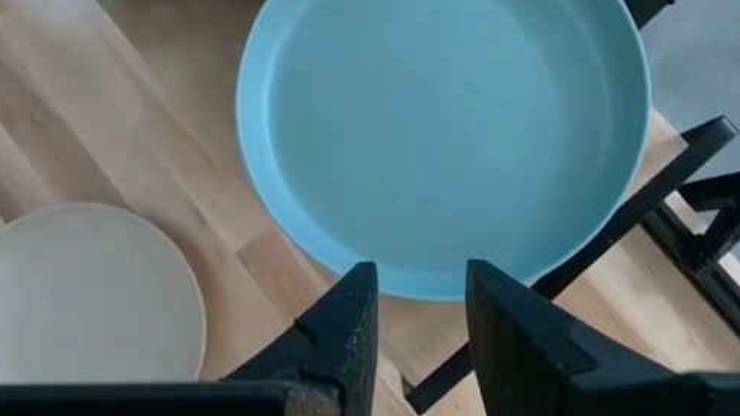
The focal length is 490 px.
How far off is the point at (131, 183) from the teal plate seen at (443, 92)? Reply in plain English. The teal plate seen at (443, 92) and the point at (131, 183) are 0.290 metres apart.
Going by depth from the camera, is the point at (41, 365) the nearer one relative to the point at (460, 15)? no
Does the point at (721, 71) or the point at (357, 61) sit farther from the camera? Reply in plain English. When the point at (721, 71) and the point at (357, 61) are compared by camera distance, the farther is the point at (721, 71).
